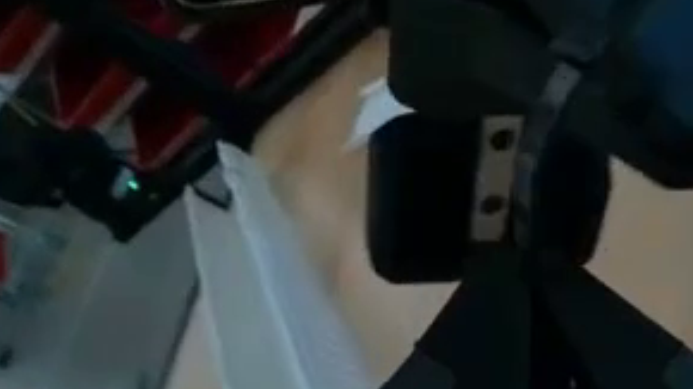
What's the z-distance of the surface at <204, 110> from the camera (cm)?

74.4 cm

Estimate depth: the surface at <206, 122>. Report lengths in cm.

76.3 cm

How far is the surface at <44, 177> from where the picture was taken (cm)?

89.4 cm

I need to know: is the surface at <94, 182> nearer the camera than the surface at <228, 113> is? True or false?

false

